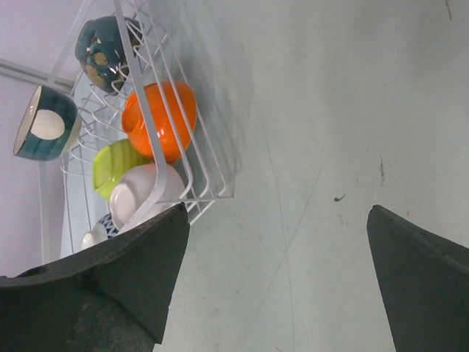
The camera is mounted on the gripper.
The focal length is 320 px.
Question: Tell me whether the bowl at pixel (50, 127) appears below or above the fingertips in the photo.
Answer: Above

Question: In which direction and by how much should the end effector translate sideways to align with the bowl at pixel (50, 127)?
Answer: Left by 32 centimetres

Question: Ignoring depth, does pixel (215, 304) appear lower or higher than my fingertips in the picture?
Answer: Lower

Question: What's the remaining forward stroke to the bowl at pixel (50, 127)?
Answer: About 25 centimetres

